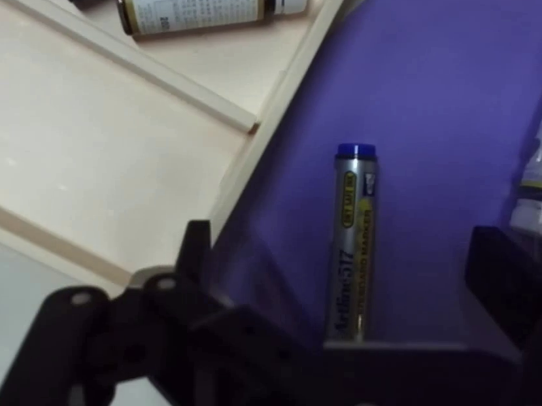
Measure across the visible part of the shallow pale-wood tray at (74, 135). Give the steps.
Actual size: about 11.9 cm
Opposite edges: (100, 2), (100, 278)
Size in pixels = 278 - 2 = 276 px
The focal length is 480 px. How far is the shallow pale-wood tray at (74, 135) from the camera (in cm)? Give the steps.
Distance = focal length * actual size / size in pixels = 480 * 11.9 / 276 = 20.7 cm
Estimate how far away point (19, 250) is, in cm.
19.0
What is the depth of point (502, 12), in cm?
23.1
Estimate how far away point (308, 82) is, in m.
0.223
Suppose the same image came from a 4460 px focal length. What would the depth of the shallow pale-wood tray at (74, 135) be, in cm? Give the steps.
Distance = focal length * actual size / size in pixels = 4460 * 11.9 / 276 = 192.3 cm
